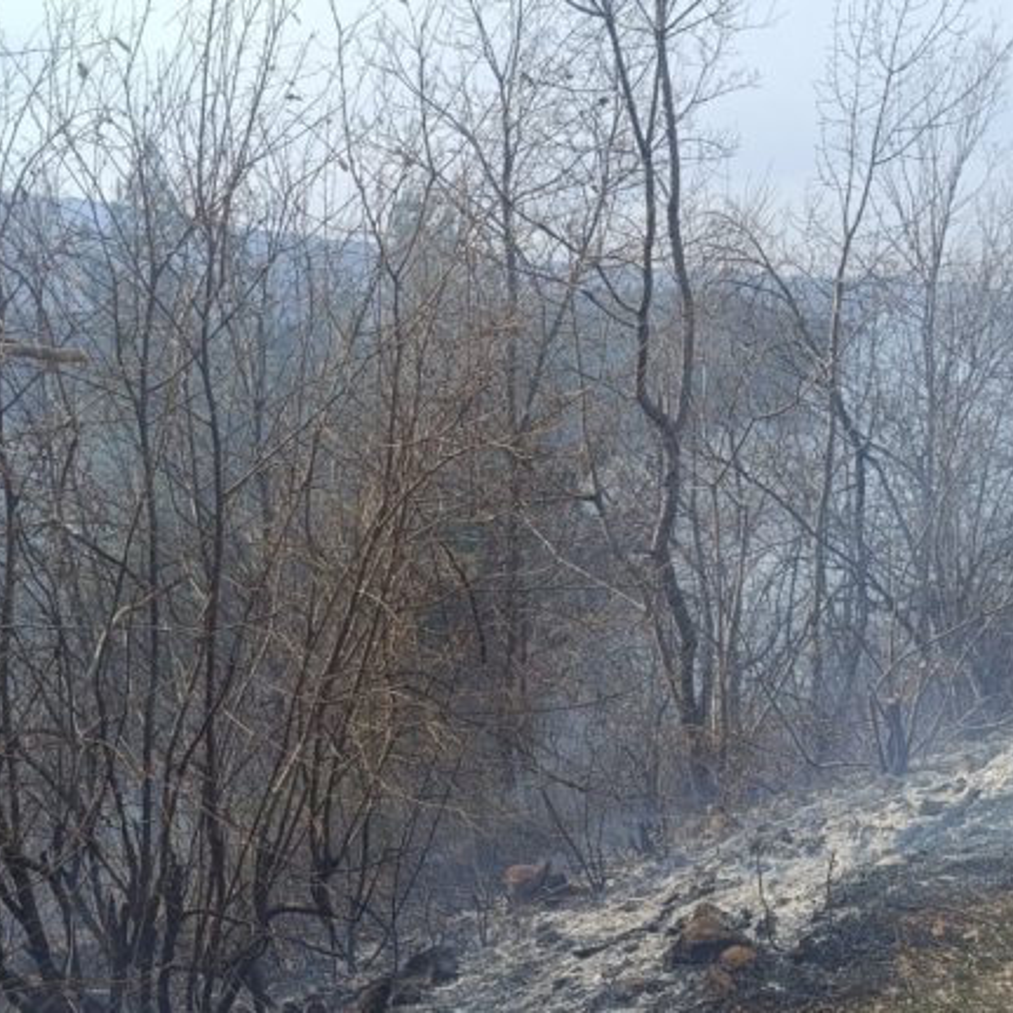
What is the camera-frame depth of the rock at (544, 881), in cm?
737.1
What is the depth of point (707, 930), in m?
5.18
